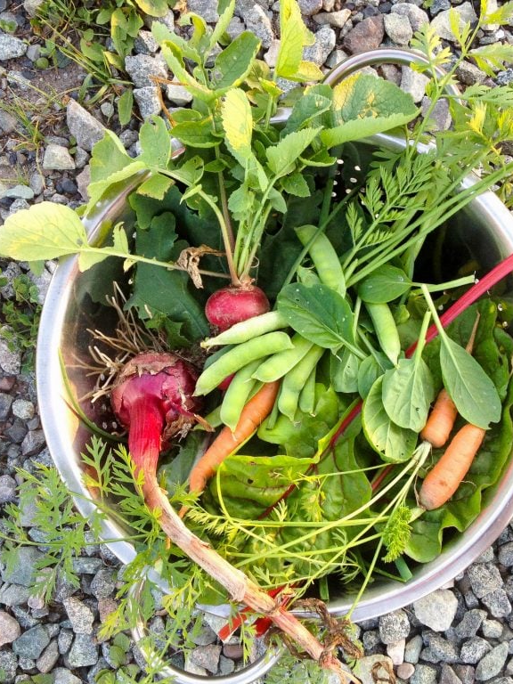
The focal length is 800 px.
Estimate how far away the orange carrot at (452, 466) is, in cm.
42.6
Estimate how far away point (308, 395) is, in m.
0.433
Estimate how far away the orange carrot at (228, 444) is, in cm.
44.2
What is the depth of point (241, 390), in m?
0.426
